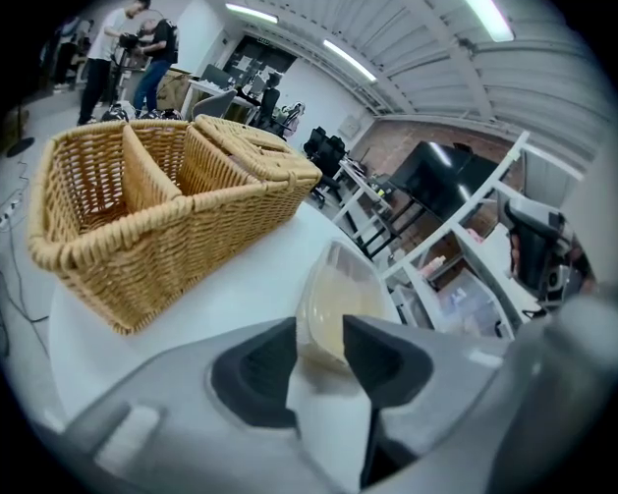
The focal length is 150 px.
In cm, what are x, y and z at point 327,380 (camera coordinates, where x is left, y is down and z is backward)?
(-1.7, 13.1, -11.5)

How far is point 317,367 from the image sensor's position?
0.395 feet

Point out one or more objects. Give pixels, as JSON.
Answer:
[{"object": "woven wicker basket", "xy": [160, 217]}]

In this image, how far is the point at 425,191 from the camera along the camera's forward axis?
3.717ft

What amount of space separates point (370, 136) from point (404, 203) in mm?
2849

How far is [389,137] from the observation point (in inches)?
101.20

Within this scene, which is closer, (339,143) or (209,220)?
(209,220)

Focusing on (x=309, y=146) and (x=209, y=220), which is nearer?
(x=209, y=220)

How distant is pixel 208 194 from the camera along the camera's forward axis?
67 mm

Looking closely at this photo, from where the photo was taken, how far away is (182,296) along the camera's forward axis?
96mm

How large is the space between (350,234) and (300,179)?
86.65 inches

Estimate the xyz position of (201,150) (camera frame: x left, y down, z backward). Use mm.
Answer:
(103, -91, -109)

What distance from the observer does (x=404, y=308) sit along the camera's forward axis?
0.774 metres

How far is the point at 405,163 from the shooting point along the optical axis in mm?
1458

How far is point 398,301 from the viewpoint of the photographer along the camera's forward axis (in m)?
0.826

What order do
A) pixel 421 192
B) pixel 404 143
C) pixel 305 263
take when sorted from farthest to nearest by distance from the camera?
1. pixel 404 143
2. pixel 421 192
3. pixel 305 263

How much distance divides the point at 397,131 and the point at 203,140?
387.2cm

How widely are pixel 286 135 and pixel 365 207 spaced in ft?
6.628
